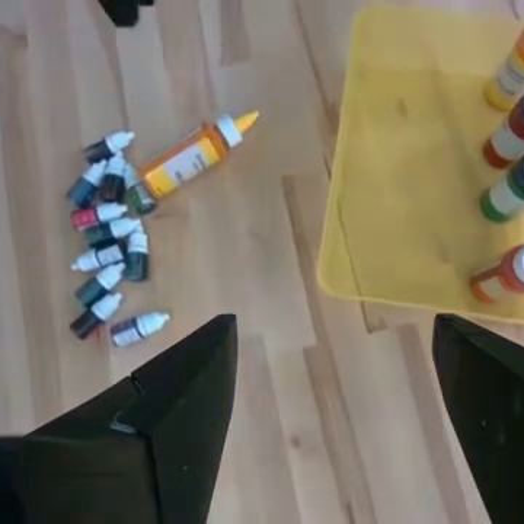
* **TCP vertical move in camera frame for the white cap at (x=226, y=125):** up
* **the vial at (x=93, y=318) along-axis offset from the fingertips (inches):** 10.2
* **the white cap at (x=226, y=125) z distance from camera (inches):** 16.5
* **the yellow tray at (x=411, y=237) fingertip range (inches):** 12.9
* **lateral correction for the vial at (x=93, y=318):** left
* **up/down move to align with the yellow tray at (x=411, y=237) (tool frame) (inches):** 3.0 down
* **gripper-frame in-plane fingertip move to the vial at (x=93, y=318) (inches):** 7.3 left; 5.2 down
